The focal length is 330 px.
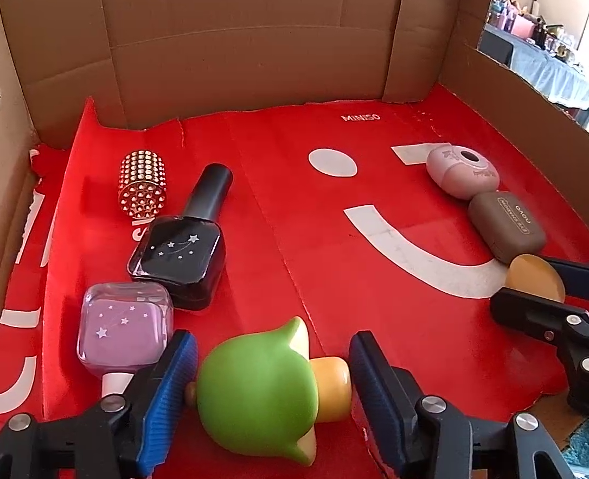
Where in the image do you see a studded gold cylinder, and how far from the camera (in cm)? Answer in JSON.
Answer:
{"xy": [142, 181], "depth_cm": 14.6}

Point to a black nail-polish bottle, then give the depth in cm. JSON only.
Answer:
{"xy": [182, 254], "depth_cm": 12.4}

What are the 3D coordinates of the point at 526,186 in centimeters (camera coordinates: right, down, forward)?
(18.0, -4.2, 21.1)

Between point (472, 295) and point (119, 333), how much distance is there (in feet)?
0.52

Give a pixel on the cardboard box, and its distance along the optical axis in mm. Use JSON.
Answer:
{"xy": [220, 26], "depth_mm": 183}

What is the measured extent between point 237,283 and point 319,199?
0.07m

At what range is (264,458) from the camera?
9.6 centimetres

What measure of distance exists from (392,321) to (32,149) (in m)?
0.24

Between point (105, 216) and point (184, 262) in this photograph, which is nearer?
point (184, 262)

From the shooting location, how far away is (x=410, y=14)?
21.5cm

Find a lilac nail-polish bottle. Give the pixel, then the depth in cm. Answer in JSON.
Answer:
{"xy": [125, 330], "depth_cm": 10.1}

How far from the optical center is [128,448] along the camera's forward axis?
0.194 ft

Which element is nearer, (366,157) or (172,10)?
(172,10)

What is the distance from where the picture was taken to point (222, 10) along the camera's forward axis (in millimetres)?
175

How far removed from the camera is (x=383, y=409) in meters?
0.08

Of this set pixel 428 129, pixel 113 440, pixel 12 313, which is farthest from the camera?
pixel 428 129

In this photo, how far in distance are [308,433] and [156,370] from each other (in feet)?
0.16

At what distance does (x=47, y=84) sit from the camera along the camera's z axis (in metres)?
0.16

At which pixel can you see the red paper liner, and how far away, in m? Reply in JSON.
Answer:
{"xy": [274, 232], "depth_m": 0.162}

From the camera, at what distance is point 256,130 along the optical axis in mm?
221

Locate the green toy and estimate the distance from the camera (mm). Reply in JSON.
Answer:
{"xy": [258, 401], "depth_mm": 78}

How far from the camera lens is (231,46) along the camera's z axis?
0.20 meters

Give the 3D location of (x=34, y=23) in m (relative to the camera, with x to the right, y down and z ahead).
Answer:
(-0.155, -0.136, 0.125)
